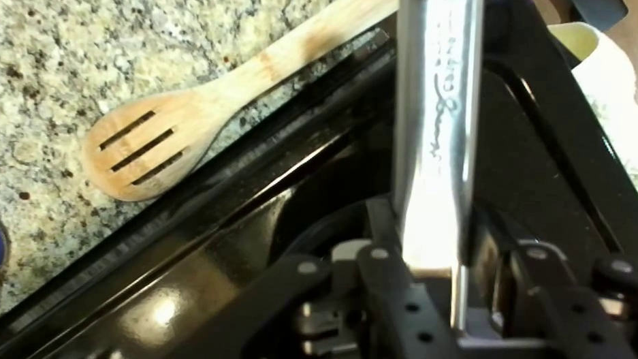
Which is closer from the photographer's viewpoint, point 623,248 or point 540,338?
point 540,338

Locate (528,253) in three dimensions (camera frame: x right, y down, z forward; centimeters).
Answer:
(5.4, 1.9, 12.6)

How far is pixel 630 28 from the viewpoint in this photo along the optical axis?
110.4 centimetres

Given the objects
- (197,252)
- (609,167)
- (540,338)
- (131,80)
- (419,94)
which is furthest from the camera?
(131,80)

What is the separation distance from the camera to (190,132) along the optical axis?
30.9 centimetres

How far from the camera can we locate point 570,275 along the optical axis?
4.44 inches

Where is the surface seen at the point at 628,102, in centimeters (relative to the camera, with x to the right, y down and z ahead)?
(19.6, -4.9, 30.8)

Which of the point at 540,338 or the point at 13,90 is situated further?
the point at 13,90

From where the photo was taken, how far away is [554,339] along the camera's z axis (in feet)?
0.299

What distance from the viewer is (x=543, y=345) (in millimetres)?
95

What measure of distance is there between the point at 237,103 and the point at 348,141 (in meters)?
0.081

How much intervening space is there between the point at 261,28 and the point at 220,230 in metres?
0.119

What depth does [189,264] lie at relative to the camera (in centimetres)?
29.0

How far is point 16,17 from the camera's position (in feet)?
0.972

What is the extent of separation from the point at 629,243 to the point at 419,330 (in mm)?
239

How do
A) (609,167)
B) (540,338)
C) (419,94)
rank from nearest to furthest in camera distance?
(540,338), (419,94), (609,167)

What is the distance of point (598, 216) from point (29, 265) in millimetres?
369

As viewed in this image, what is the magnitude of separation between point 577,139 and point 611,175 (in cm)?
3.0

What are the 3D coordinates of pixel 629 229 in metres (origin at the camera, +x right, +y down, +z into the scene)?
(0.172, 0.028, 0.269)

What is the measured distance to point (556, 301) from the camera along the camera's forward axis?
0.097 m

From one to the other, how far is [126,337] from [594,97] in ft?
1.073

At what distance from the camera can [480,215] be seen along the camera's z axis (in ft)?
0.506

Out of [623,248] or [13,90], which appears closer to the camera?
[623,248]
